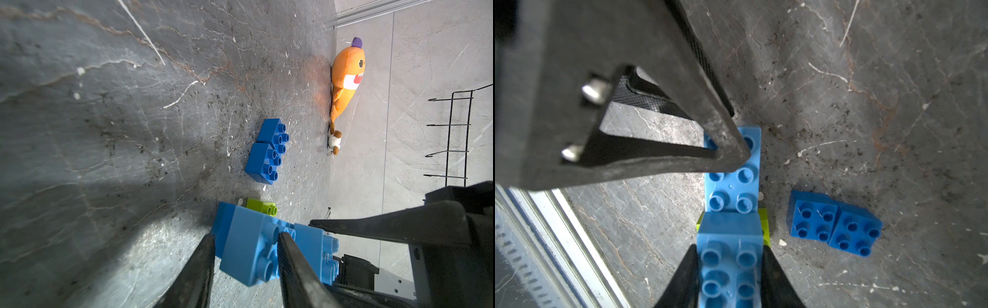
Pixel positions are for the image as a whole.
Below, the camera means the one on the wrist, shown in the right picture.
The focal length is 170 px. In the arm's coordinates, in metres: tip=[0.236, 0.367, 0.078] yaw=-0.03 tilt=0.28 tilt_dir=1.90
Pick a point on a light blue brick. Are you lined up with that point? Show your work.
Light blue brick: at (729, 264)
Where the gripper would land: (733, 253)
Gap right in the picture ≈ -0.001 m
Gap up in the picture ≈ 0.004 m
Picture right, in the arm's axes = (cos(yaw), sin(yaw)) = (cos(-0.03), sin(-0.03)) = (1.000, -0.030)
Picture up, in the arm's axes = (-sin(yaw), cos(yaw)) = (0.030, 1.000)
Move = gap right × picture right + gap up × picture up = -0.001 × (1.000, -0.030) + 0.004 × (0.030, 1.000) = (-0.001, 0.004) m
New position = tip + move = (0.236, 0.367) + (-0.001, 0.004) = (0.235, 0.371) m
Distance to move = √((-0.001)² + 0.004²) = 0.004 m
Lined up (within 0.02 m)? 0.004 < 0.02, so yes
